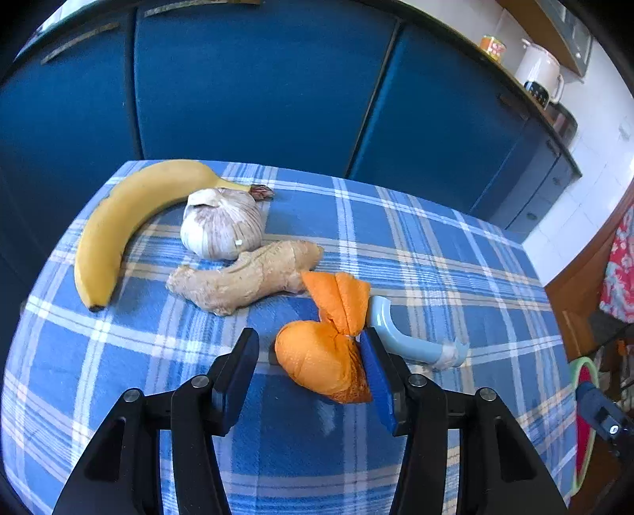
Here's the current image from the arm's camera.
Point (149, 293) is 0.0 cm above the table.
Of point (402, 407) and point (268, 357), point (402, 407) is higher.
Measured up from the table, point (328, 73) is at 8.1 cm.
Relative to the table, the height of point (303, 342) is 2.6 cm.
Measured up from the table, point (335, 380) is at 2.5 cm.
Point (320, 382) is 2.2 cm above the table.
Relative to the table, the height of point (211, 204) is 3.3 cm.
